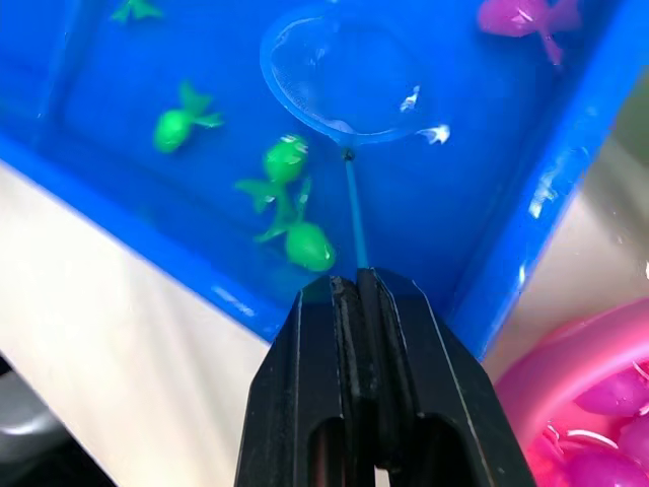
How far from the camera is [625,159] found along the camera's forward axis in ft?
0.503

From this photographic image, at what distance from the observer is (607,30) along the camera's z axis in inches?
3.57

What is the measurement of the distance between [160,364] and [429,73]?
203mm

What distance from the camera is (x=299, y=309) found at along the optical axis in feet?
0.236

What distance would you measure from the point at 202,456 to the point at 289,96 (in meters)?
0.195

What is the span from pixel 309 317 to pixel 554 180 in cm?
6.2

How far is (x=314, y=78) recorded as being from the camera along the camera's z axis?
16.4 cm

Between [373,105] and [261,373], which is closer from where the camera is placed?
[261,373]

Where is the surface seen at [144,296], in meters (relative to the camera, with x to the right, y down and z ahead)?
(-0.100, 0.031, 0.219)

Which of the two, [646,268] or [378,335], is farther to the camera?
[646,268]

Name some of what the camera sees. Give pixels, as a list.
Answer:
- net (343, 83)

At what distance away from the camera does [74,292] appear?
242 millimetres

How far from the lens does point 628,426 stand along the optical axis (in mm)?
136

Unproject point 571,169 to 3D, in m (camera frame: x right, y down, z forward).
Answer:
(0.054, -0.016, 0.086)

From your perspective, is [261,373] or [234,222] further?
[234,222]

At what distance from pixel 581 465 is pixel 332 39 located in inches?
7.24

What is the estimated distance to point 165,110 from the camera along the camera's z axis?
19.6 centimetres

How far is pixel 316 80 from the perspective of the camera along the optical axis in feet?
0.538
